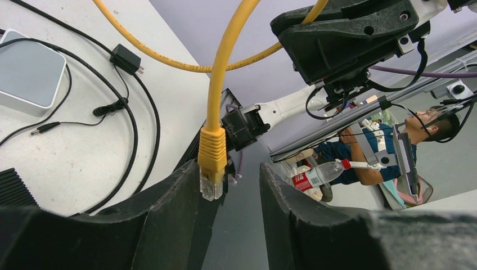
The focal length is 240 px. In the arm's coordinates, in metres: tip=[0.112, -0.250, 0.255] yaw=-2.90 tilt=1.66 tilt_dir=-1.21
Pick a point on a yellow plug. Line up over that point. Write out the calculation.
Yellow plug: pixel (212, 149)
Going straight down, the gripper lands at: (44, 259)
Error right in the image ≈ -0.026 m (as if seen from straight overhead; perspective puts the point's pixel right of the landing spot)
Error up in the image ≈ -0.012 m (as if seen from straight overhead; perspective puts the point's pixel above the landing spot)
Image right, in the arm's axes = (cos(yaw), sin(yaw)) = (cos(-2.90), sin(-2.90)) = (-0.971, -0.239)
Image up, in the arm's axes = (-sin(yaw), cos(yaw)) = (0.239, -0.971)
Move = error right × image right + error up × image up = -0.026 × (-0.971, -0.239) + (-0.012) × (0.239, -0.971) = (0.022, 0.018) m
Goal = tip + move = (0.112, -0.250) + (0.022, 0.018) = (0.134, -0.232) m
Distance to move = √(0.022² + 0.018²) = 0.028 m
Lined up to begin with (within 0.02 m)? 0.028 ≥ 0.02, so no
